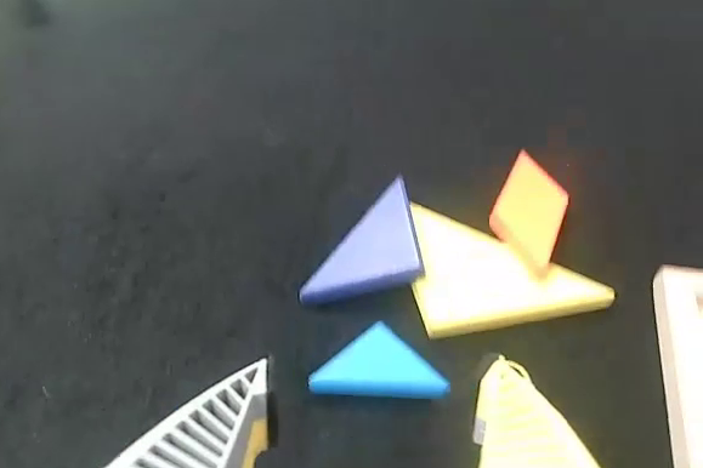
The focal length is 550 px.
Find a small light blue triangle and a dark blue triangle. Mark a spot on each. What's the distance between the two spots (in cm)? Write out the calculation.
Small light blue triangle: pixel (375, 376), depth: about 18.9 cm
Dark blue triangle: pixel (370, 249), depth: about 21.4 cm
Gap across the image: about 4.5 cm
Depth gap = 21.4 - 18.9 = 2.5 cm
Straight-line distance = sqrt(gap across the image^2 + depth gap^2) = sqrt(4.5^2 + 2.5^2) = 5.1 cm
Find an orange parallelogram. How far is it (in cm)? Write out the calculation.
Location: (531, 209)
Edge pixels: (497, 196), (560, 228)
Apparent size = sqrt((560 - 497)^2 + (228 - 196)^2) = 71 px
True size: about 2.7 cm
Depth = focal length * true size / apparent size = 550 * 2.7 / 71 = 20.9 cm
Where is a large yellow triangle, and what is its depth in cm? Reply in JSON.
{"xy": [485, 290], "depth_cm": 20.5}
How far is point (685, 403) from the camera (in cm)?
18.0
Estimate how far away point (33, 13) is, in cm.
36.0
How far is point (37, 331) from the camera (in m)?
0.220
